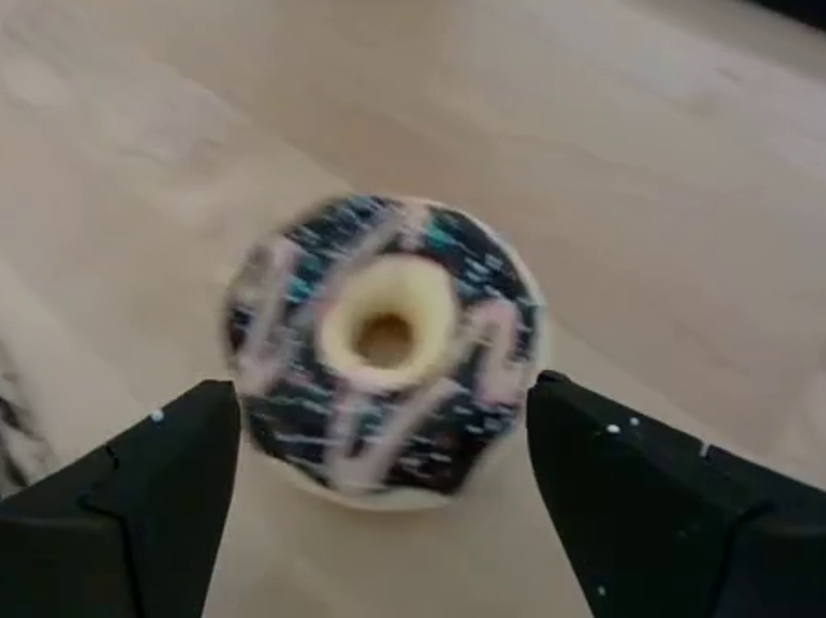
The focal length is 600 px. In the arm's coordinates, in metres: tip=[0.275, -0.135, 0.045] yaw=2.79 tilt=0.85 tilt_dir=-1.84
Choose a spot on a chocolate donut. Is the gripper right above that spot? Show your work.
Chocolate donut: pixel (378, 429)
Going straight down, the gripper lands at: (387, 431)
Error right in the picture ≈ -0.002 m
Error up in the picture ≈ 0.000 m
Picture right, in the arm's axes = (cos(yaw), sin(yaw)) = (cos(2.79), sin(2.79)) = (-0.939, 0.344)
Picture up, in the arm's axes = (-sin(yaw), cos(yaw)) = (-0.344, -0.939)
Move = error right × picture right + error up × picture up = -0.002 × (-0.939, 0.344) + 0.000 × (-0.344, -0.939) = (0.002, -0.001) m
Target = tip + move = (0.275, -0.135) + (0.002, -0.001) = (0.277, -0.136) m
Length of the move = √(0.002² + (-0.001)²) = 0.002 m
Lined up (within 0.02 m)? 0.002 < 0.02, so yes
